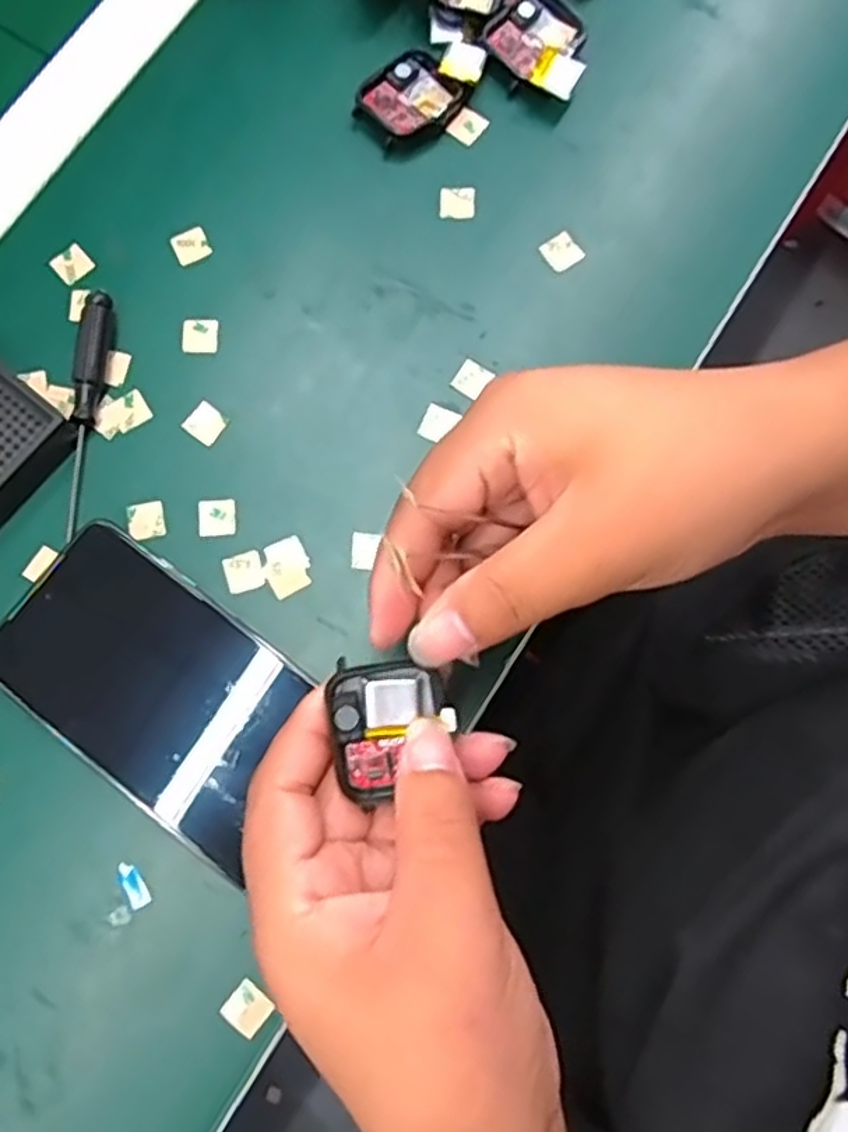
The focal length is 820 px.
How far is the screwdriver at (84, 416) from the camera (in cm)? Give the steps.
Opposite edges: (101, 291), (68, 544)
Actual span across the line of sight ~ 11.0 cm
Span in the image = sqrt((101 - 68)**2 + (544 - 291)**2) = 255 px
Distance from the camera = focal length * actual span / span in the image = 820 * 11.0 / 255 = 35.4 cm
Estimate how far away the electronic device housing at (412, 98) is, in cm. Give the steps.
Opposite edges: (386, 146), (453, 79)
Actual span across the line of sight ~ 4.4 cm
Span in the image = sqrt((453 - 386)**2 + (146 - 79)**2) = 95 px
Distance from the camera = focal length * actual span / span in the image = 820 * 4.4 / 95 = 38.0 cm
